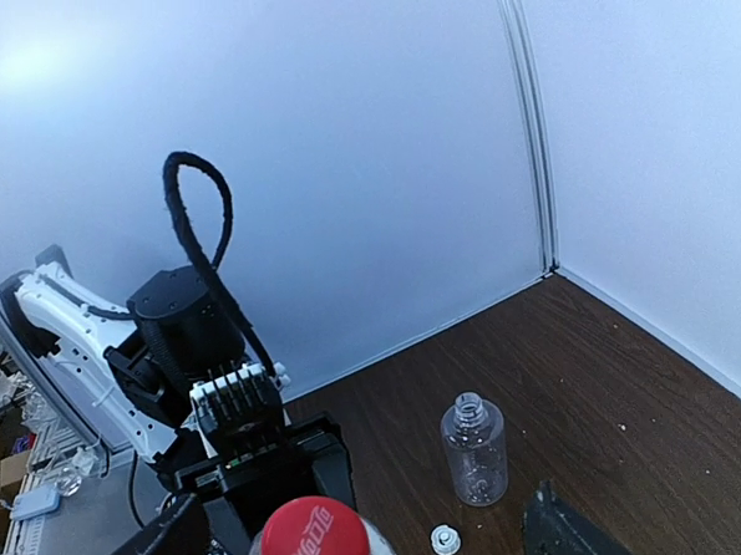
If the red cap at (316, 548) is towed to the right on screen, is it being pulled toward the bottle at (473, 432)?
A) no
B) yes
B
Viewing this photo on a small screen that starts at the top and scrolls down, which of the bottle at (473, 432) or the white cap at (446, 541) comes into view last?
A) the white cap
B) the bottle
A
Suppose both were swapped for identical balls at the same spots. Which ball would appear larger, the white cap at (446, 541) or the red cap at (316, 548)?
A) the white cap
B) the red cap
B
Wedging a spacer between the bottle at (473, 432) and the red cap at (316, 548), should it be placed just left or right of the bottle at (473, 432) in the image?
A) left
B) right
A
